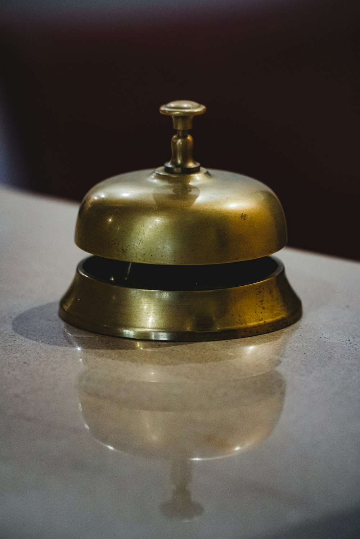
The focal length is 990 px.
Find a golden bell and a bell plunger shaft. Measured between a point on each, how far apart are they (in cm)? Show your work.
Golden bell: pixel (180, 253), depth ≈ 32.6 cm
Bell plunger shaft: pixel (182, 136), depth ≈ 35.4 cm
Offset across the image ≈ 4.3 cm
Depth offset = 35.4 − 32.6 = 2.8 cm
Distance = √(offset across the image² + depth offset²) = √(4.3² + 2.8²) = 5.1 cm
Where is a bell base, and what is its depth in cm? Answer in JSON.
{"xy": [181, 308], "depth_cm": 33.1}
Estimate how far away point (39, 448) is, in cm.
28.2
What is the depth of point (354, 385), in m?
0.31
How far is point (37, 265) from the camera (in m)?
0.43
